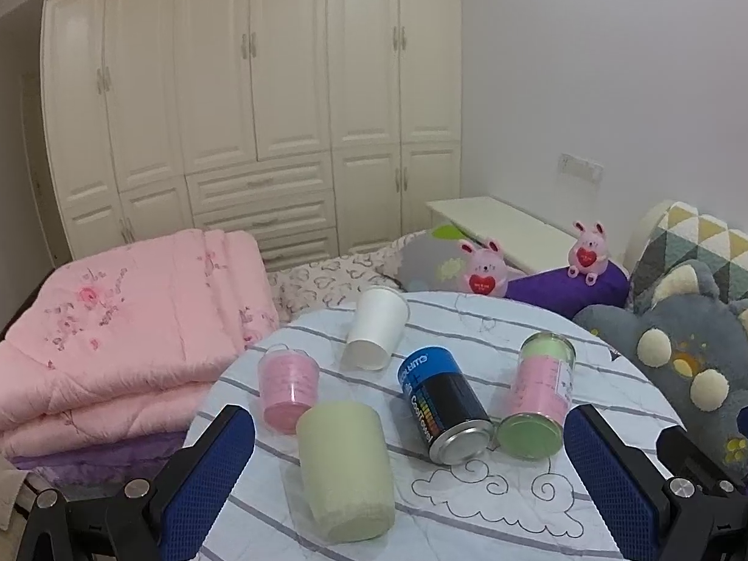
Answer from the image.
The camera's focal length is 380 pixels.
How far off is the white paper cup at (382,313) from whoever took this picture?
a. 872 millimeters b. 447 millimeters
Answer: b
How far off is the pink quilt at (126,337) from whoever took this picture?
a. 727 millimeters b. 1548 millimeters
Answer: a
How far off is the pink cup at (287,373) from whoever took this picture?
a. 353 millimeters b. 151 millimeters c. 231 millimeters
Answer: a
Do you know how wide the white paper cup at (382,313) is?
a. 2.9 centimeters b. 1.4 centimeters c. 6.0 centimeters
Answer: c
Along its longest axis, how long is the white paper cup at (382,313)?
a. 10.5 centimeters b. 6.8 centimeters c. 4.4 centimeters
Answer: a
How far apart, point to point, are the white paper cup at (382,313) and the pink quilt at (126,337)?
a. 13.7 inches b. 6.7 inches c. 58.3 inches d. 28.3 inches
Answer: d
